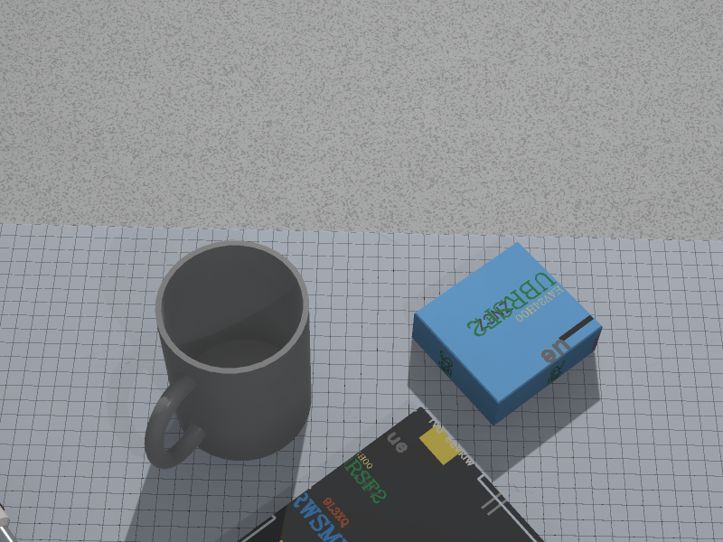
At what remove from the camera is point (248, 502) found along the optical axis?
774 millimetres

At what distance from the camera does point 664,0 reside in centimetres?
212.0

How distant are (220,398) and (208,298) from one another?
0.073 m

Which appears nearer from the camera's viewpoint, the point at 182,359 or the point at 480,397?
the point at 182,359

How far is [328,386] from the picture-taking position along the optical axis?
812 millimetres

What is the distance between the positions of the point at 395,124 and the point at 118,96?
392 millimetres

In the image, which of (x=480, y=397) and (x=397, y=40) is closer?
(x=480, y=397)

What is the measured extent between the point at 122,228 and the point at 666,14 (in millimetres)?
1421

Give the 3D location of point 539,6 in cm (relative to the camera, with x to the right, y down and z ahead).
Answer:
(26.3, -39.2, 210.9)

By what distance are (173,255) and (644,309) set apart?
0.283m

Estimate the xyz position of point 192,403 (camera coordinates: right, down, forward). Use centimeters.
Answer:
(-8.8, 6.9, 74.1)

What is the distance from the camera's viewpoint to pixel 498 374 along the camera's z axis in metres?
0.784

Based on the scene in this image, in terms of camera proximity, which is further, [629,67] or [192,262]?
[629,67]

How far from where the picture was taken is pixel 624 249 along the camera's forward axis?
2.833 feet

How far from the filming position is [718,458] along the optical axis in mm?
793

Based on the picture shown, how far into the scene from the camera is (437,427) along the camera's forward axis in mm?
770

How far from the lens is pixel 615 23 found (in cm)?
209.6
